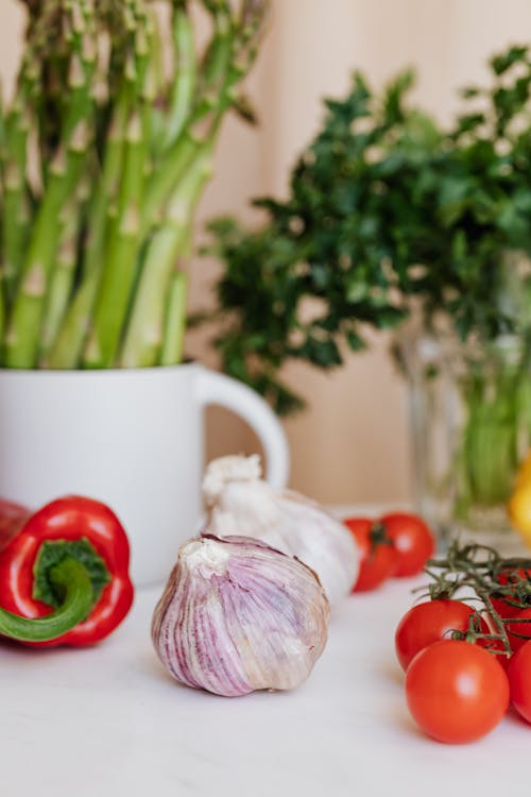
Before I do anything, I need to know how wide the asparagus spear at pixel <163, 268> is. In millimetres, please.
12 millimetres
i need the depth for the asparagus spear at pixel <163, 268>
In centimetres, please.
66.8 centimetres
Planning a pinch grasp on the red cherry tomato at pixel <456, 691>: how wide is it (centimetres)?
3.3 centimetres
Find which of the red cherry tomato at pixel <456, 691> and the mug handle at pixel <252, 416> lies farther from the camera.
the mug handle
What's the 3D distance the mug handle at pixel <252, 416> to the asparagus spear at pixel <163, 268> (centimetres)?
7.7 centimetres
